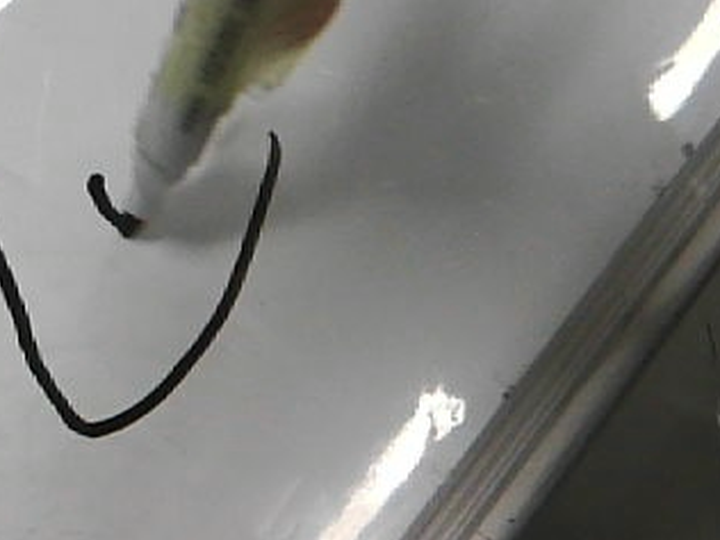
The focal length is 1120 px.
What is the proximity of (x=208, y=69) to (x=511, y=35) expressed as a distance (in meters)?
0.096

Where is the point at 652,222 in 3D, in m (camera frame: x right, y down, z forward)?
(0.069, -0.011, 0.279)

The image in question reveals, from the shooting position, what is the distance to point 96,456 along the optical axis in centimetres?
23.0

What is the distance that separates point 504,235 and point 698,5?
0.275 ft

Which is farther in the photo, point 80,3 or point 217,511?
point 80,3

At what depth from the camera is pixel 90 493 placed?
22.8cm

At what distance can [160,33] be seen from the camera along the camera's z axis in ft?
0.856

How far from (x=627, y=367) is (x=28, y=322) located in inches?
5.29

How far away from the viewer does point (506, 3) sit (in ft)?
0.946

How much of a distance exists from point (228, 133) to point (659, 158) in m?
0.106

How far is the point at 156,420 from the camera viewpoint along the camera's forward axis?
23.6cm

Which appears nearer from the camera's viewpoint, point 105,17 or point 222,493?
point 222,493

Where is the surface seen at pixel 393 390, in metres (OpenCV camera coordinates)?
(0.007, 0.027, 0.252)

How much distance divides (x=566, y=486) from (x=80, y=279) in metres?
0.118

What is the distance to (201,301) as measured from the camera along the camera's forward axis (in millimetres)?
246

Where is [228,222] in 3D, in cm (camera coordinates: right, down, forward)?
(-3.0, -1.1, 25.3)

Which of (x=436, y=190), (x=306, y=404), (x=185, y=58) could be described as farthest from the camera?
(x=436, y=190)

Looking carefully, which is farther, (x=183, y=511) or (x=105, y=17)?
(x=105, y=17)

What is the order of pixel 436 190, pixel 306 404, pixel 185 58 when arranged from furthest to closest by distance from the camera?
pixel 436 190 > pixel 306 404 > pixel 185 58

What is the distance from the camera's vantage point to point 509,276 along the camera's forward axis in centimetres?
26.7

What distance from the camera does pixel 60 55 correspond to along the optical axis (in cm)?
25.3

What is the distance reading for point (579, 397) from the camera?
0.848 ft

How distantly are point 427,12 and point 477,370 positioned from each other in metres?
0.089
